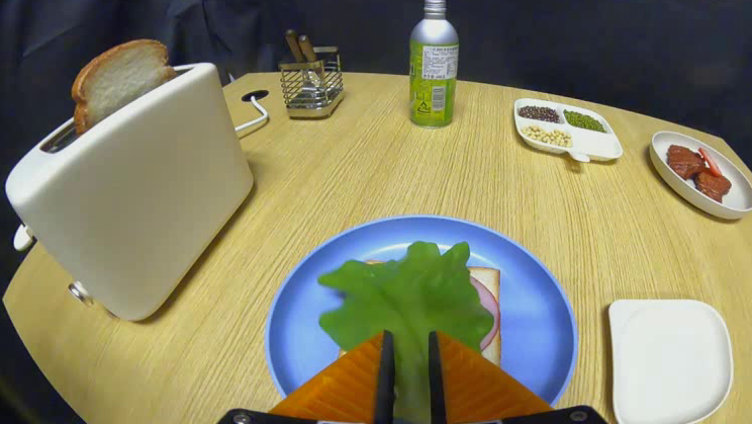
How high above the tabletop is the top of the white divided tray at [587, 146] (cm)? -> 2.0
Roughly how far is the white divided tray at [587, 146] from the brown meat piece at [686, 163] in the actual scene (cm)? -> 17.5
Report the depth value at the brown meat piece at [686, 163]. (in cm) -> 36.9
